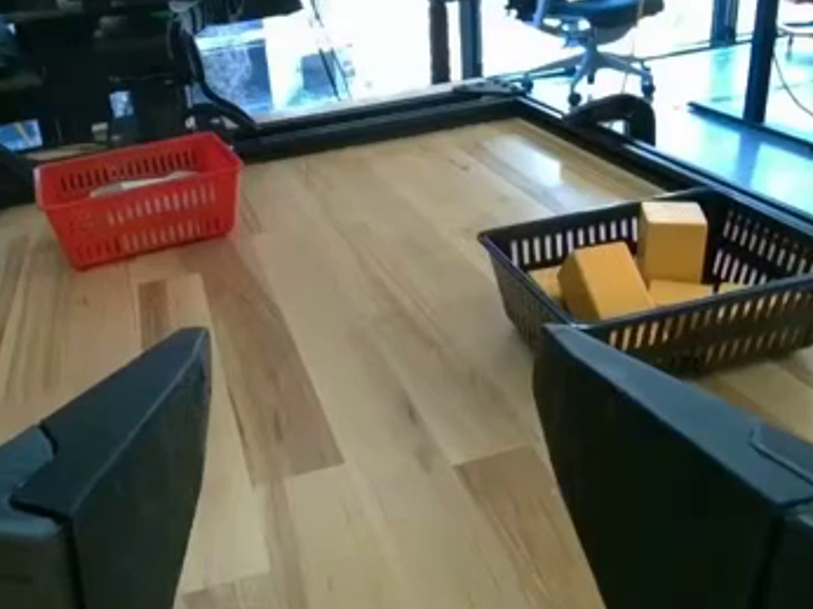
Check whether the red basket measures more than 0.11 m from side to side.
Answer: yes
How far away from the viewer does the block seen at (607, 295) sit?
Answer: around 0.377 m
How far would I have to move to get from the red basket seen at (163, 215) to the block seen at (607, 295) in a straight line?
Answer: around 0.335 m
